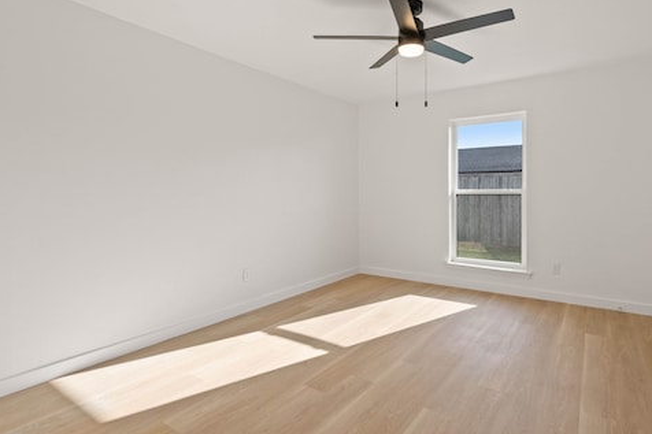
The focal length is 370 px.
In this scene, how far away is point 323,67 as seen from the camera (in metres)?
3.83

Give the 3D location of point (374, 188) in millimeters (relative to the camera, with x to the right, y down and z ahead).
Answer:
(746, -430, 5349)

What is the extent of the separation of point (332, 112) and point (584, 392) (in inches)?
160

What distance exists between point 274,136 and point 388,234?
215 cm

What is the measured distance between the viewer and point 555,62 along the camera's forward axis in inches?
133

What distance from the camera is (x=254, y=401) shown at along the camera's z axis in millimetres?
2312

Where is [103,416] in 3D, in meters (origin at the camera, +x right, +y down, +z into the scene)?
(-1.22, 1.11, 2.28)

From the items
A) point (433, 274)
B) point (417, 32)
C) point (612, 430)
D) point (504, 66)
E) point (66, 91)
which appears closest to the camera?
point (612, 430)

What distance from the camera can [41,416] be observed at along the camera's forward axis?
91.7 inches

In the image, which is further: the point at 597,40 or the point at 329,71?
the point at 329,71

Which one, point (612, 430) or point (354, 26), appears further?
point (354, 26)

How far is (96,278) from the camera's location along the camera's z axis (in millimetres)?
2944

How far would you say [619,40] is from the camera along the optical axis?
2828 mm

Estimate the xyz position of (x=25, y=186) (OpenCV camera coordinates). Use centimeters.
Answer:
(-190, -20, 261)

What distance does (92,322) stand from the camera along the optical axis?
115 inches

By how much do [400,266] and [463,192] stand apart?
4.45ft

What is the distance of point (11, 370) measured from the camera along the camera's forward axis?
8.54ft

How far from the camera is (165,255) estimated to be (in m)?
3.34

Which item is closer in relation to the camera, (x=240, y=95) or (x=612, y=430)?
(x=612, y=430)

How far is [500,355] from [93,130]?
344 centimetres

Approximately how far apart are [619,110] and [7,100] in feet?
16.5

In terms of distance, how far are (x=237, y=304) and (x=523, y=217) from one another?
10.8ft

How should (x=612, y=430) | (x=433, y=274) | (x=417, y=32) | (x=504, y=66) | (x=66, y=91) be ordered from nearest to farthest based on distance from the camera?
(x=612, y=430), (x=417, y=32), (x=66, y=91), (x=504, y=66), (x=433, y=274)
